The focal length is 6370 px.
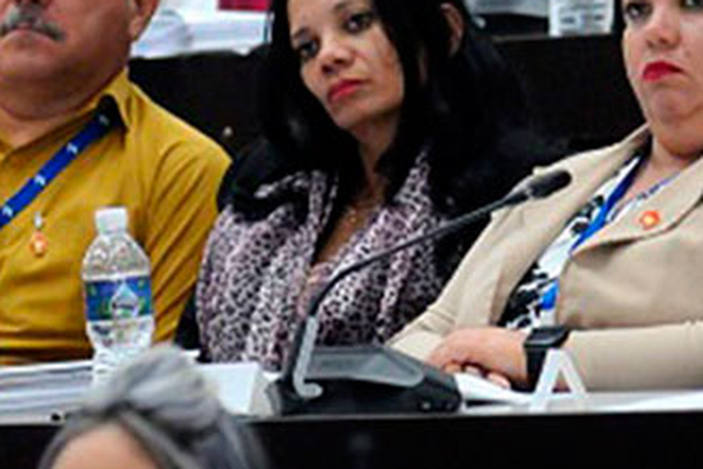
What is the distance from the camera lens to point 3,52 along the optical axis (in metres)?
8.83

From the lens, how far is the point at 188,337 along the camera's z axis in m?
8.50

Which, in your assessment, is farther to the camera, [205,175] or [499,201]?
[205,175]

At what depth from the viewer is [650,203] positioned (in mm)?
7686

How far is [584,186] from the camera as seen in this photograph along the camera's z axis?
7.97 m

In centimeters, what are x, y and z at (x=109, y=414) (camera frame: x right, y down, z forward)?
(-21, 16, 564)

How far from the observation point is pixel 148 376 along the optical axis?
5.69 meters

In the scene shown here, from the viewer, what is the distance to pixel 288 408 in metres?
6.94

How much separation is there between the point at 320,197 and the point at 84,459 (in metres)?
2.78

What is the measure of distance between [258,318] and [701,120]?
779 mm

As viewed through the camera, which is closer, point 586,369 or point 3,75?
point 586,369

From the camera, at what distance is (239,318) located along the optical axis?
825 centimetres

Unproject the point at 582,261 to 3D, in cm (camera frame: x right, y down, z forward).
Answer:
(28, 3, 775)

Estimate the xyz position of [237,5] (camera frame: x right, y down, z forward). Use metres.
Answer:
(-0.19, -0.39, 10.73)

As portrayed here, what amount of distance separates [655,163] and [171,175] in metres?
1.10

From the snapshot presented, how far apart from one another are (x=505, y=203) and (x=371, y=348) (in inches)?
8.6

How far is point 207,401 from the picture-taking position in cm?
563

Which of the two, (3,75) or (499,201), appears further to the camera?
(3,75)

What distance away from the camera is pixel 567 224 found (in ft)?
26.2

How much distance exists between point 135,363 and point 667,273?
1.88m

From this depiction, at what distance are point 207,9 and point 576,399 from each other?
4094 millimetres
